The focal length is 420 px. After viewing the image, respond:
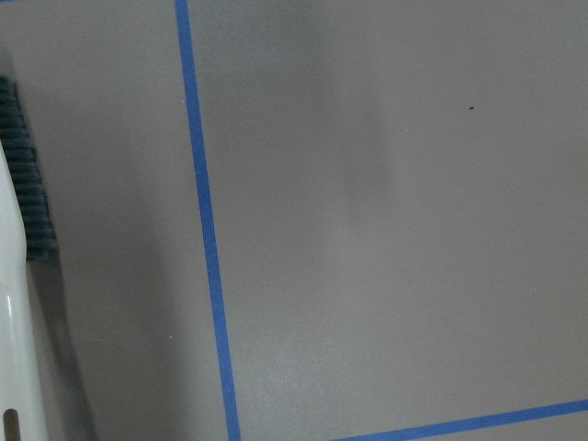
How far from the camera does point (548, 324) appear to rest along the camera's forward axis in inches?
14.33

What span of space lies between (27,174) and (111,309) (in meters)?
0.124

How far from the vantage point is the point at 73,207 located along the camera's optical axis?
34.0cm

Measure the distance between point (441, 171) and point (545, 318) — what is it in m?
0.156

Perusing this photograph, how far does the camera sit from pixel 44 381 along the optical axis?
1.120 feet

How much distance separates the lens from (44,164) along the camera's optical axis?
1.110ft

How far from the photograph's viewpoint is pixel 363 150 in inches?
13.87

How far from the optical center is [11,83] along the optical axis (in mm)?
333

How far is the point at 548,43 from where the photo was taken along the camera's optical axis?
0.360 meters

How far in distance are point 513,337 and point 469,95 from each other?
20.9 cm

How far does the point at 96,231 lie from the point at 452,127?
30.4 cm

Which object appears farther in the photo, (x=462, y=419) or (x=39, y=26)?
(x=462, y=419)

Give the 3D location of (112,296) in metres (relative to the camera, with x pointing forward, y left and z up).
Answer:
(0.343, 0.147, -0.062)

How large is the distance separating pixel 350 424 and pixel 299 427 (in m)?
0.042

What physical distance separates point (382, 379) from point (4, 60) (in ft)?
1.318

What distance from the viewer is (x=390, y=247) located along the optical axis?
0.355m

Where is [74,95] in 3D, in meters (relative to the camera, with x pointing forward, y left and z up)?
(0.339, 0.176, 0.099)

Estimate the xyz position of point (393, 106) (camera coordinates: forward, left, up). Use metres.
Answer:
(0.353, -0.082, 0.094)

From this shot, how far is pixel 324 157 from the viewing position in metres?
0.351
